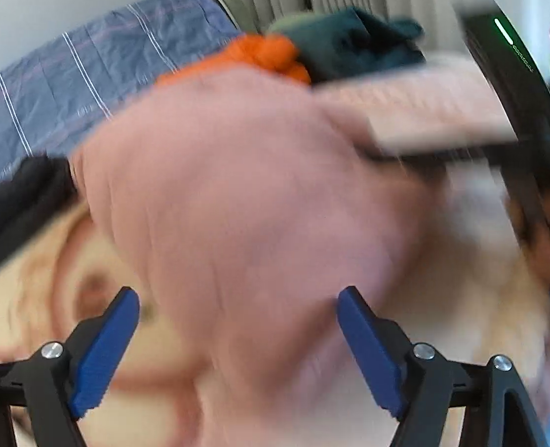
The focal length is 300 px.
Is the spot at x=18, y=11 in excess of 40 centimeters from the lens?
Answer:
yep
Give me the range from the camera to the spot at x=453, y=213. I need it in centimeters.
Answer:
Maybe 24.7 centimeters.
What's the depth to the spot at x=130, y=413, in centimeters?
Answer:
It's about 17.2 centimeters away.
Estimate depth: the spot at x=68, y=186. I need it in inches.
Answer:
That's 15.2 inches.
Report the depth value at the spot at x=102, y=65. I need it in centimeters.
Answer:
Roughly 88.4 centimeters.
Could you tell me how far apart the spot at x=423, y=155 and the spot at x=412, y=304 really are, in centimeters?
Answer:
About 10.4 centimeters, straight-line.
